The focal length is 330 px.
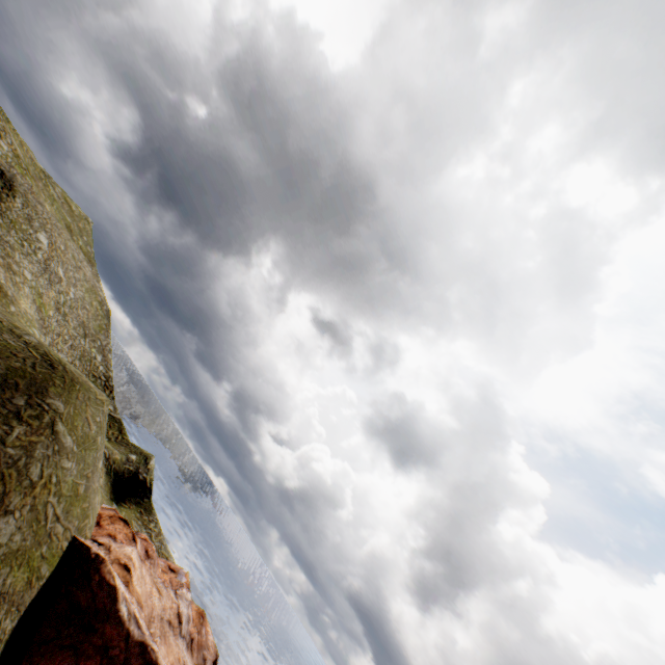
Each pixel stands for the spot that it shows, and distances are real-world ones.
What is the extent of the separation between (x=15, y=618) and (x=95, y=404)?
12222 mm

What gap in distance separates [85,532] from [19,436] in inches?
351

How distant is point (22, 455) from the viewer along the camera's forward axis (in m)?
18.1

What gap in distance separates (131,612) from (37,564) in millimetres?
6401

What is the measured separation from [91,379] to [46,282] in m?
14.4

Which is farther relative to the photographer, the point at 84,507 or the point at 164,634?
the point at 164,634

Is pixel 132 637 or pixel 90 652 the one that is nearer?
pixel 90 652

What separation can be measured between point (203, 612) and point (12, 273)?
39.1 m

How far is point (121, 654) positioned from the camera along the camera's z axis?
753 inches

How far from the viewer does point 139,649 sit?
770 inches

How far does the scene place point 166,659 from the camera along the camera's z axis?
2489 centimetres

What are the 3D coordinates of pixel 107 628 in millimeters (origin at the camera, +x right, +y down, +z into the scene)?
(-13119, 17239, 19391)

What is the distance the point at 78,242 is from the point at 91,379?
30740 mm

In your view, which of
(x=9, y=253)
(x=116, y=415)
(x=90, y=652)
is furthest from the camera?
(x=116, y=415)

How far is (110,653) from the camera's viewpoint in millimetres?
18922

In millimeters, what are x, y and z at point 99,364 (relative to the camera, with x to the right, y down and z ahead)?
(-34530, 4691, 49219)

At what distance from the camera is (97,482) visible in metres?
25.2

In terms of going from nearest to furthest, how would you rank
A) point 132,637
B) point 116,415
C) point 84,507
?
point 132,637 → point 84,507 → point 116,415

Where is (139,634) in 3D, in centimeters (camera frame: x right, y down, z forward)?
(-1164, 1823, 2008)

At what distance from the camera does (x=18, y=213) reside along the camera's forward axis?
127 ft

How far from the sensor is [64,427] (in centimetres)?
2134

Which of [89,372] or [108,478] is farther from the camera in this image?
[89,372]

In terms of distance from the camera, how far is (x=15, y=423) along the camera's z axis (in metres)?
18.5
